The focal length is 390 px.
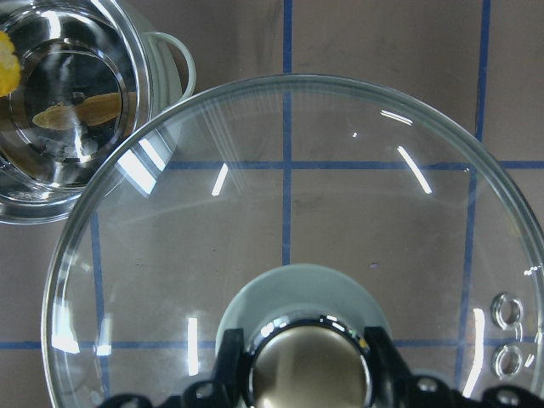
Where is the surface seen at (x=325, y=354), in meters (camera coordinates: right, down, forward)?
(0.016, 0.052, 0.133)

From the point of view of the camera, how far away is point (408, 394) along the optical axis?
10.8cm

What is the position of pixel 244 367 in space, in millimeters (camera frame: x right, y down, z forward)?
(-11, 57, 135)

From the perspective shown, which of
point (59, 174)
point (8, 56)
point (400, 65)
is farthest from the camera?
point (400, 65)

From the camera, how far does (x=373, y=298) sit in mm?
163

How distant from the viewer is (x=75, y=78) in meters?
0.442

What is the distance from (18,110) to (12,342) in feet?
0.996

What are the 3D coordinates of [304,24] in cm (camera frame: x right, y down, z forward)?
(3.2, -20.8, 46.2)

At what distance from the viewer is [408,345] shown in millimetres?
493

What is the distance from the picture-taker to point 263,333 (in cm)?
13.8

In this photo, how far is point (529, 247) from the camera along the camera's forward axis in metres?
0.215

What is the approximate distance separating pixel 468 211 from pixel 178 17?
1.310 feet

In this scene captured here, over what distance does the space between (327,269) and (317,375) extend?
0.155ft

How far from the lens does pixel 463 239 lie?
1.504ft

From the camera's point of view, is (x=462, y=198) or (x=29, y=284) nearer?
(x=462, y=198)

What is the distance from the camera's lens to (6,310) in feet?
1.665

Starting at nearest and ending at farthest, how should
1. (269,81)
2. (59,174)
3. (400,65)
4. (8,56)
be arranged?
1. (269,81)
2. (8,56)
3. (59,174)
4. (400,65)

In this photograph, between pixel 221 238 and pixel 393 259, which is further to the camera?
pixel 393 259

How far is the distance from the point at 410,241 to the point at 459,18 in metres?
0.272

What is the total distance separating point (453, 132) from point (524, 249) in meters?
0.077

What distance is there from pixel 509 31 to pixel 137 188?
18.63 inches

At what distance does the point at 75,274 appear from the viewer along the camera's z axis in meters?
0.211
